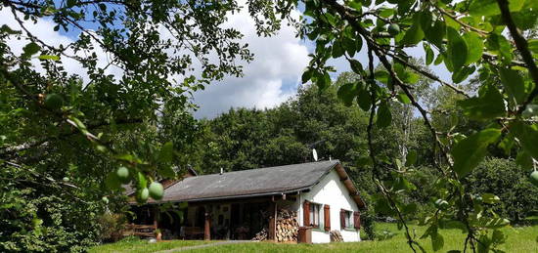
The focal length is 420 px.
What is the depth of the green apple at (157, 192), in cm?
96.0
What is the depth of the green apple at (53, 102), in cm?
104.9
